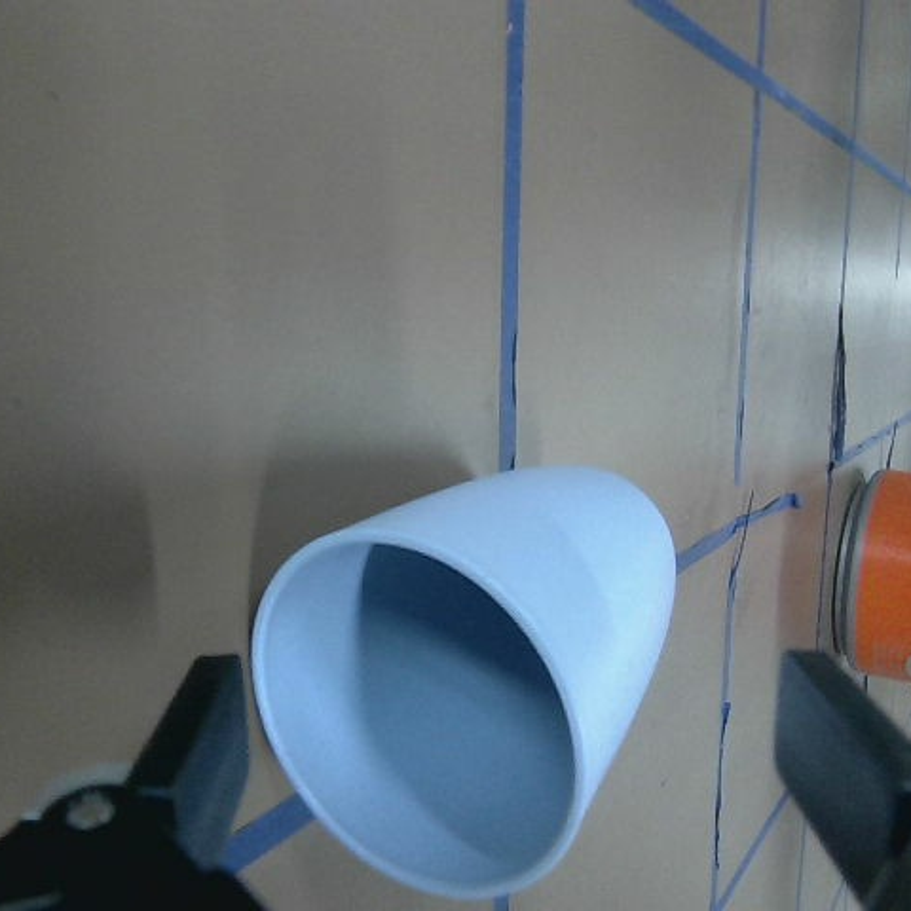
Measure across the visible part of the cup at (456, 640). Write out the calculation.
Actual size ≈ 10.1 cm
Opposite edges: (353, 848), (542, 470)
Size in the image = √((542 - 353)² + (848 - 470)²) = 423 px
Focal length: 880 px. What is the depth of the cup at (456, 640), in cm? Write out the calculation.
Depth = focal length × actual size / size in the image = 880 × 10.1 / 423 = 21.0 cm
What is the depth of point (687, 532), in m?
0.436
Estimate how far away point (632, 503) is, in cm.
23.6
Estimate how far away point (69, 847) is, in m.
0.091
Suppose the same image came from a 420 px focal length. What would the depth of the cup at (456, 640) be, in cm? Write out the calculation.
Depth = focal length × actual size / size in the image = 420 × 10.1 / 423 = 10.0 cm
